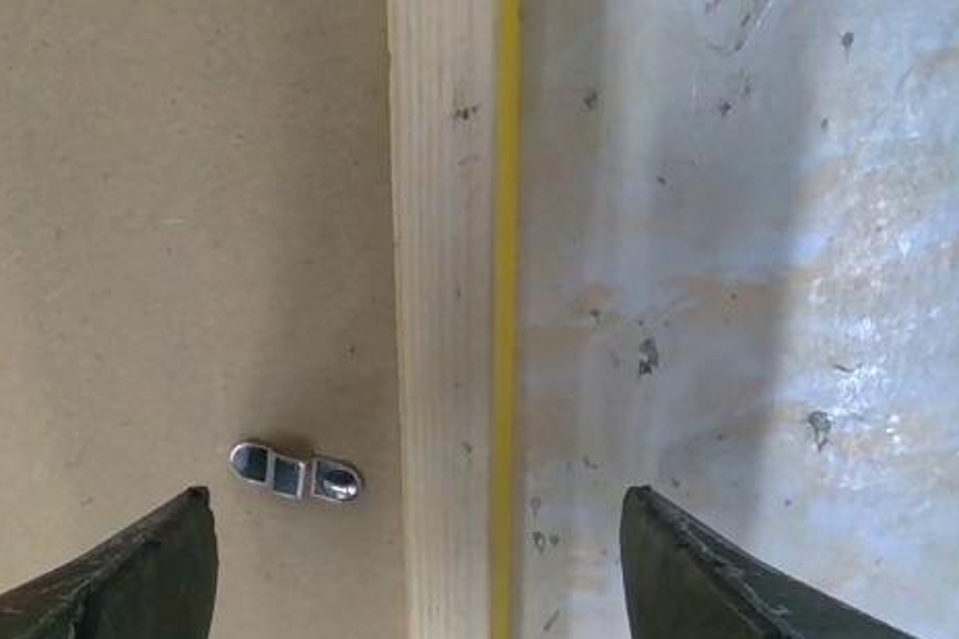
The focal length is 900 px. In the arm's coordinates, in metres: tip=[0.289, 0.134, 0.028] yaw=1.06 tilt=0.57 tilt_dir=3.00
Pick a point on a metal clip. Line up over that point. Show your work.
Metal clip: at (328, 481)
Spot straight below the gripper: (427, 491)
Error right in the image ~ -0.020 m
Error up in the image ~ -0.002 m
Image right, in the arm's axes = (cos(yaw), sin(yaw)) = (cos(1.06), sin(1.06)) = (0.489, 0.872)
Image up, in the arm's axes = (-sin(yaw), cos(yaw)) = (-0.872, 0.489)
Move = error right * image right + error up * image up = -0.020 * (0.489, 0.872) + (-0.002) * (-0.872, 0.489) = (-0.008, -0.018) m
Target = tip + move = (0.289, 0.134) + (-0.008, -0.018) = (0.281, 0.116) m
Distance to move = sqrt((-0.008)**2 + (-0.018)**2) = 0.01970 m
Lined up before moving (within 0.02 m)? 0.01970 < 0.02, so yes
